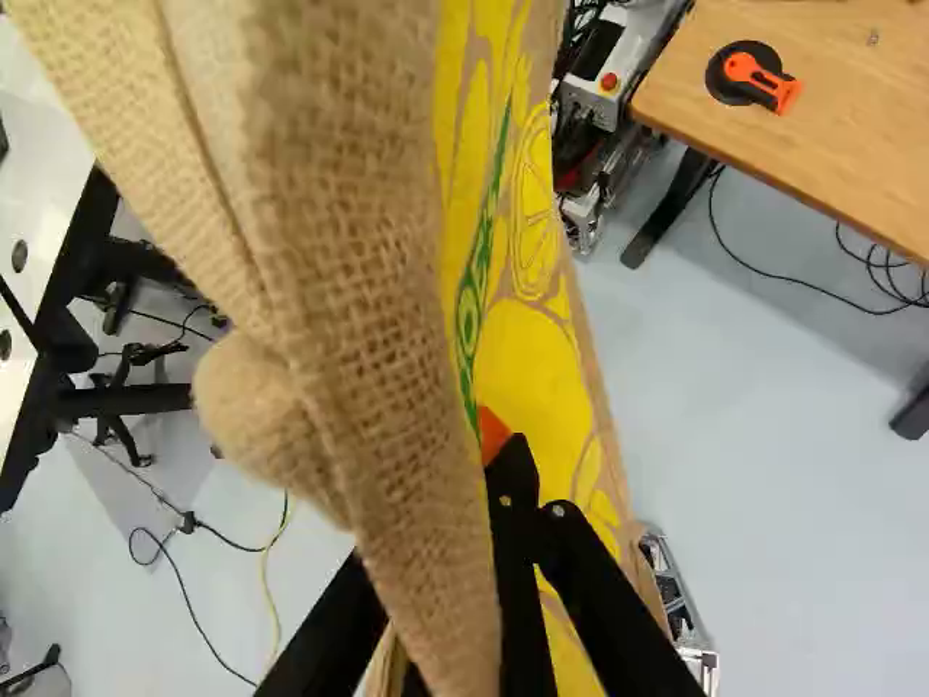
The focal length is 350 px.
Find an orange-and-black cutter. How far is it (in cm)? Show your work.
Location: (746, 73)
Edges: (708, 66), (799, 83)
Apparent size = √((799 - 708)² + (83 - 66)²) = 93 px
Real size ≈ 11.6 cm
Depth = focal length · real size / apparent size = 350 · 11.6 / 93 = 43.7 cm
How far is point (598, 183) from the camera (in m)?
0.840
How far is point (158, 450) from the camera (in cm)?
174.4
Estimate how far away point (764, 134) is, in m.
0.450
